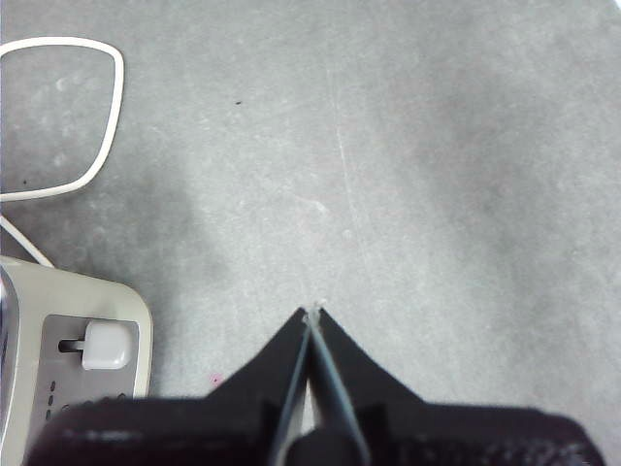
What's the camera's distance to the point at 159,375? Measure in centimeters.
The camera is 38.0 cm from the point at 159,375.
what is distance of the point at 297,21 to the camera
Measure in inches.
Roughly 17.8 in from the viewpoint.
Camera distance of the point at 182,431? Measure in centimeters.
Maybe 5.3 cm.
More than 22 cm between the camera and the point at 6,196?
yes
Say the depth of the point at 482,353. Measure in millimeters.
It's about 363 mm away.
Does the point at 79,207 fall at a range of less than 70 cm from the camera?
yes
